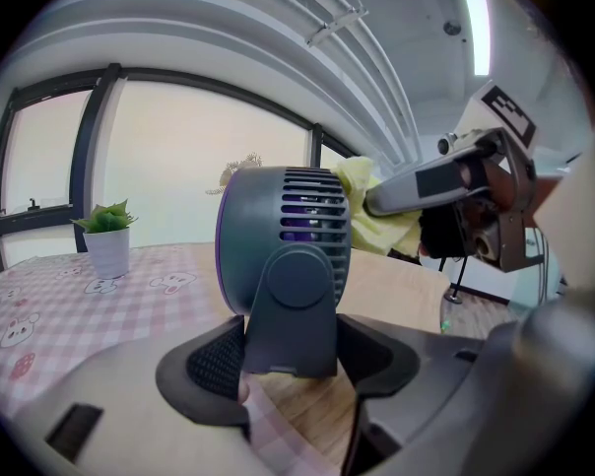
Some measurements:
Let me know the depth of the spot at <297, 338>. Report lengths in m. 0.071 meters
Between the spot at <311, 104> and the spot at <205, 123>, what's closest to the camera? The spot at <205, 123>
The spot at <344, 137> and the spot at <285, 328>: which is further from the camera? The spot at <344, 137>
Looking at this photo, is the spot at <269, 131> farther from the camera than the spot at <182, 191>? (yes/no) Yes
